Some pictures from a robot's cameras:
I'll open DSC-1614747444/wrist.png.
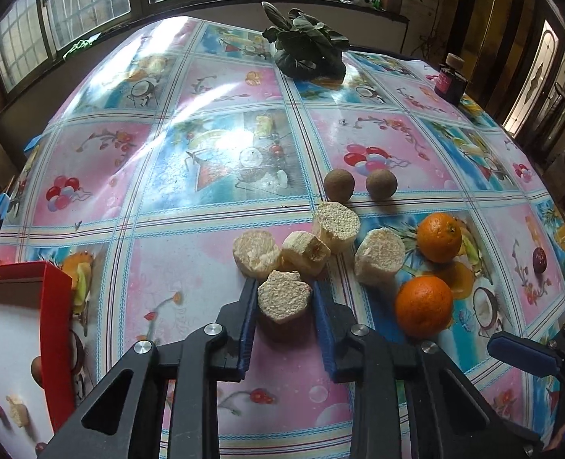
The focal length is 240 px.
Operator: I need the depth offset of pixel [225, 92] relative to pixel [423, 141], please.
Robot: About 41 millimeters further away.
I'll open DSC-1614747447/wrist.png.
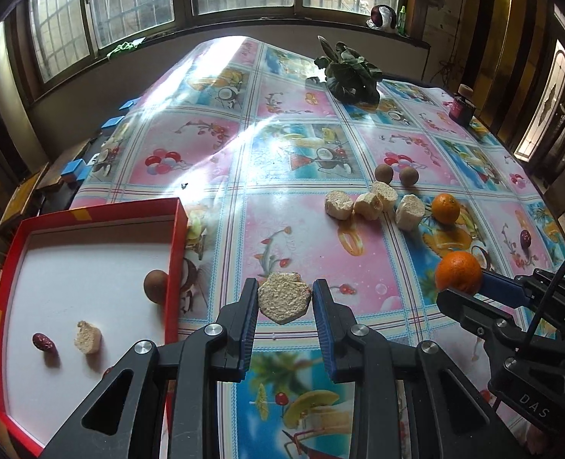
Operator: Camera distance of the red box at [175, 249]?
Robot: About 164 millimeters from the camera.
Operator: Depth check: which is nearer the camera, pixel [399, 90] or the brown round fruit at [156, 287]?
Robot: Pretty sure it's the brown round fruit at [156, 287].
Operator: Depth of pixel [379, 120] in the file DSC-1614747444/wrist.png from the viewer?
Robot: 228 millimeters or so.
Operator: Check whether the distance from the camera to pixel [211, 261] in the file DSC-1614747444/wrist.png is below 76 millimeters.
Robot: no
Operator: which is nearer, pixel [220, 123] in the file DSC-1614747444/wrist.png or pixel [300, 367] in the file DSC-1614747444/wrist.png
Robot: Pixel [300, 367] in the file DSC-1614747444/wrist.png, it seems.
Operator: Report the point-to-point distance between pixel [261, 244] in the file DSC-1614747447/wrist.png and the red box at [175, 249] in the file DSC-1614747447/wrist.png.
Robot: 71 millimeters
